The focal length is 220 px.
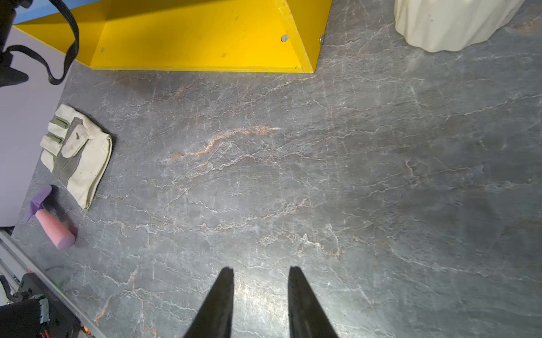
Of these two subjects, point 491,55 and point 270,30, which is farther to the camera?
point 270,30

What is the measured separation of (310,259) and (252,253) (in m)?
0.061

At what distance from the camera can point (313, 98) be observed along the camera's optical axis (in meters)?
0.242

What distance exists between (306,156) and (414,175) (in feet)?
0.310

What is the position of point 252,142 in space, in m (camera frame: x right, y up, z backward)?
(-0.023, 0.031, -0.262)

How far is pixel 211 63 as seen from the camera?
11.73 inches

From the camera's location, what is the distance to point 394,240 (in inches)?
7.63

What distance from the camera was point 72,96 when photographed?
460 mm

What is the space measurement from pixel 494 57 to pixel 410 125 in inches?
3.16

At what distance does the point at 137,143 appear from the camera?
1.126 ft

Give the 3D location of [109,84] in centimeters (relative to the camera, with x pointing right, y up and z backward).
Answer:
(-32.2, 15.7, -40.9)

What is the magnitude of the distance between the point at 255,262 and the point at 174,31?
35.2 cm

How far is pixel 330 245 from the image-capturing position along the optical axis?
0.694ft

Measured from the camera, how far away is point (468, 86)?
0.193m

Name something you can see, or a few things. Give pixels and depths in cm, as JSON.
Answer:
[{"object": "work glove", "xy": [79, 156], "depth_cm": 39.7}]

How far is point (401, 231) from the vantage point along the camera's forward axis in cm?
19.3

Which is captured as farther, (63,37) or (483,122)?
(63,37)

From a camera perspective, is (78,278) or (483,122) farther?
(78,278)
